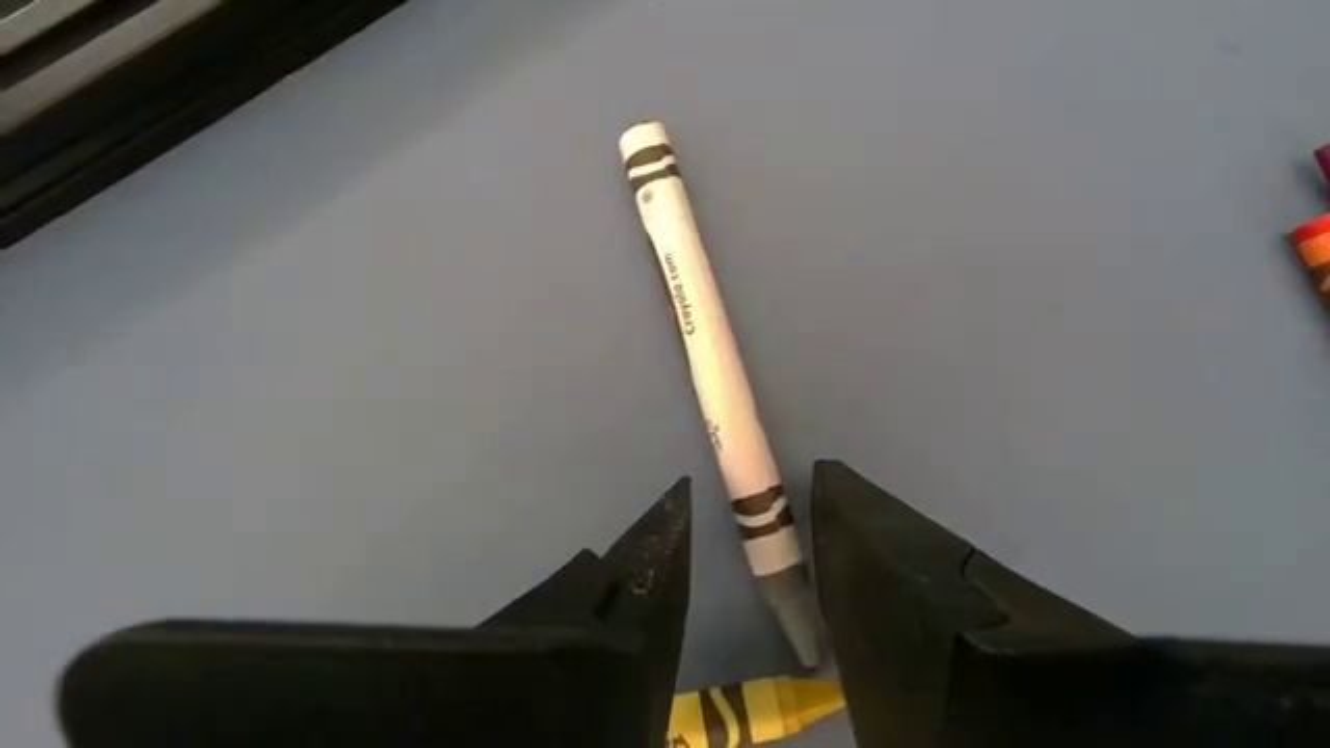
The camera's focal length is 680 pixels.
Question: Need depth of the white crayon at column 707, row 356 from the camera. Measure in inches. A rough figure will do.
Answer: 4

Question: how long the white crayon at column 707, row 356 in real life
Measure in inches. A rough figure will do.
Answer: 4

